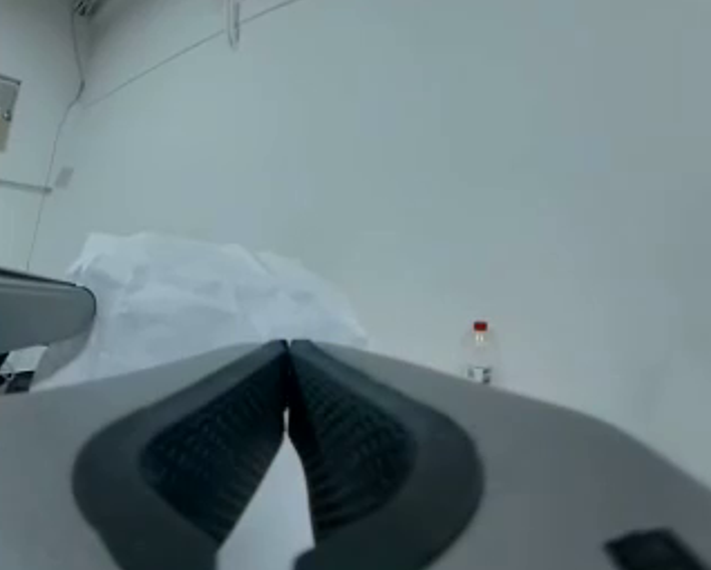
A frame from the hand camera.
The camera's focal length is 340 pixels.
So how far away from us is the spot at pixel column 387, row 99 in this picture (m)?
=> 0.922 meters
Can you tell me whether the spot at pixel column 164, row 83 or the spot at pixel column 278, row 124 is closer to the camera?
=> the spot at pixel column 278, row 124
Let me check the distance from the spot at pixel column 164, row 83 to the spot at pixel column 336, row 231. In m, please.
=> 1.272 meters
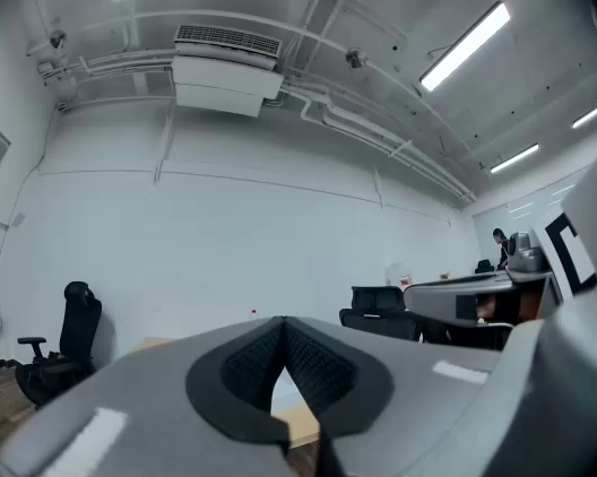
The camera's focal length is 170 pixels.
So how far away from us is the spot at pixel column 258, row 250 in this picture (m)?
=> 1.446 meters
Can you tell me whether the spot at pixel column 406, row 193 or the spot at pixel column 222, row 121 is closer to the camera?
=> the spot at pixel column 222, row 121
Let me check the distance from the spot at pixel column 303, row 135 to the spot at pixel column 222, row 121. In m, please.
=> 1.061 meters
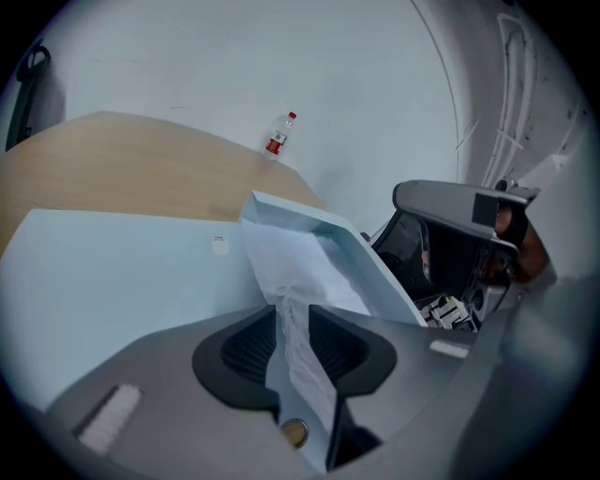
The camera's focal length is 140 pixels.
So how far away from us is the spot at pixel column 387, row 125 in this picture (m)?
=> 0.665 meters
Can you tell me whether the spot at pixel column 405, row 231 or the spot at pixel column 254, row 112 is closer to the camera?
=> the spot at pixel column 254, row 112
Let me check the distance from the spot at pixel column 220, row 292 to the spot at pixel column 254, row 112. In m, please.
=> 0.683 meters
